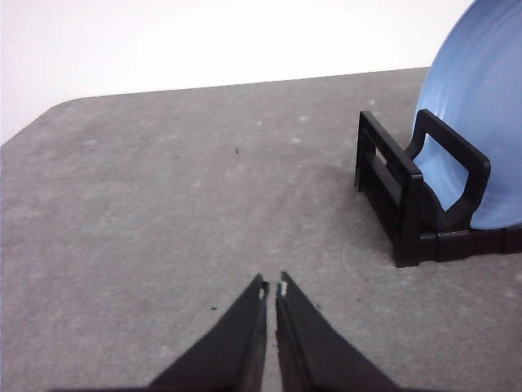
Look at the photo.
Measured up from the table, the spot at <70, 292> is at 0 mm.
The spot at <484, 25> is 138 mm above the table.
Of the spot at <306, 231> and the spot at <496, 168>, the spot at <306, 231> is lower.
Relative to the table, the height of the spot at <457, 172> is 31 mm.
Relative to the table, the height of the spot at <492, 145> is 59 mm.
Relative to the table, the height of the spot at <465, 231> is 22 mm.
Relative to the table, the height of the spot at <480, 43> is 124 mm.
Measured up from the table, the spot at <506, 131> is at 72 mm.
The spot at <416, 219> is 42 mm above the table.
